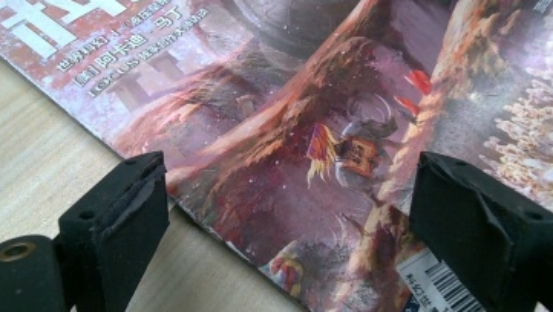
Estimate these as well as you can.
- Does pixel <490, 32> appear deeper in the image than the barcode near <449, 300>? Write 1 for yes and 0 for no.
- 1
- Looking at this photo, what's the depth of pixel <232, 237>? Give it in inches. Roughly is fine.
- About 4 inches.
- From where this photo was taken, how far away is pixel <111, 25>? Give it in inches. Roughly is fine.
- About 5 inches.
